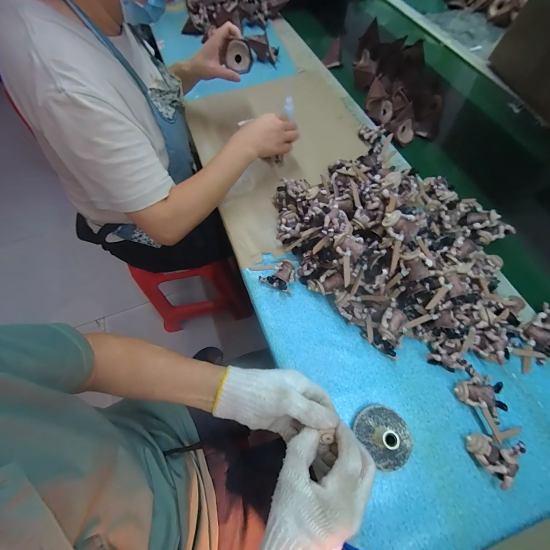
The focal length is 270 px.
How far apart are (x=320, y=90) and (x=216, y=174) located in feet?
1.396

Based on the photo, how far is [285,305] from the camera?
0.478 meters

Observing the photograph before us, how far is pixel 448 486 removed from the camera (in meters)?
0.360

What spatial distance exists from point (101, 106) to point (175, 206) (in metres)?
0.166

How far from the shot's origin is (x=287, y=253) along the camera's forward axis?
1.715 ft

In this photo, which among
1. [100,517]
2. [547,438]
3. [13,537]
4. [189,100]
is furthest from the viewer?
[189,100]

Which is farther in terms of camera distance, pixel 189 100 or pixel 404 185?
pixel 189 100

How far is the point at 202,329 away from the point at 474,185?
3.810ft

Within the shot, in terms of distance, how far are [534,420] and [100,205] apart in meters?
0.770

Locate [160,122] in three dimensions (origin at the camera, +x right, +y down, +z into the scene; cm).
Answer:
(-21.8, -29.1, 51.3)

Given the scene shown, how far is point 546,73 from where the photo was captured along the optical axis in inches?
26.04

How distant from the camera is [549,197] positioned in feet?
2.290

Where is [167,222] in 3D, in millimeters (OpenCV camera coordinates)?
(-192, -93, 477)

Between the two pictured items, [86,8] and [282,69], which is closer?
[86,8]

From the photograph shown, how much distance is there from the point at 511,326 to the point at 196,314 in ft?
3.152

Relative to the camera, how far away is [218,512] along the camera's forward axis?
0.422m

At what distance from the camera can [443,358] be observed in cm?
40.6

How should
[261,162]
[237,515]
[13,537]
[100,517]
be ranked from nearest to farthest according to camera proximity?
1. [13,537]
2. [100,517]
3. [237,515]
4. [261,162]

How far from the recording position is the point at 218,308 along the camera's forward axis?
1091 millimetres

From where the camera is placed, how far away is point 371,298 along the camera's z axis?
421 mm

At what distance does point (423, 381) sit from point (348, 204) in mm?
311

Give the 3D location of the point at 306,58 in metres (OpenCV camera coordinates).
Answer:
(0.093, -0.638, 0.788)

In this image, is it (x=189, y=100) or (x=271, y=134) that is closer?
(x=271, y=134)
